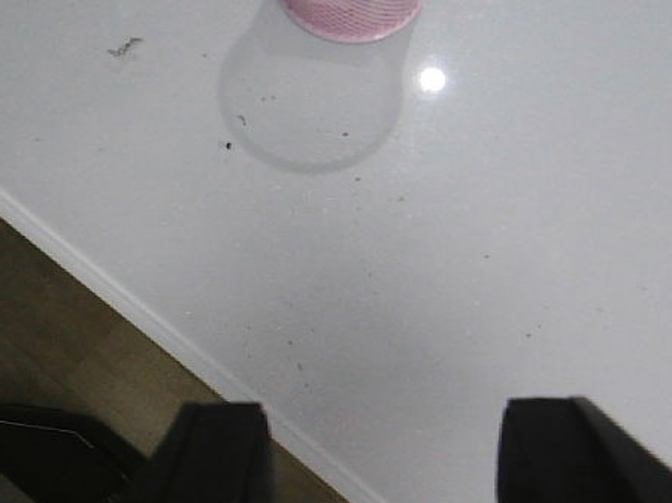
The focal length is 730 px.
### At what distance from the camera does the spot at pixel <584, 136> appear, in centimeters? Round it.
37 centimeters

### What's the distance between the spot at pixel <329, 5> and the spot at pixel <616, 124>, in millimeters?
159 millimeters

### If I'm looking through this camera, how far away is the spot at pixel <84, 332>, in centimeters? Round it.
109 centimeters

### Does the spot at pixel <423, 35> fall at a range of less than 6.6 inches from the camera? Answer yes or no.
no

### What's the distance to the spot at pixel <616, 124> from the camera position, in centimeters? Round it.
38 centimeters

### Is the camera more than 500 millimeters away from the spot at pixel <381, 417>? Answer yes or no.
no

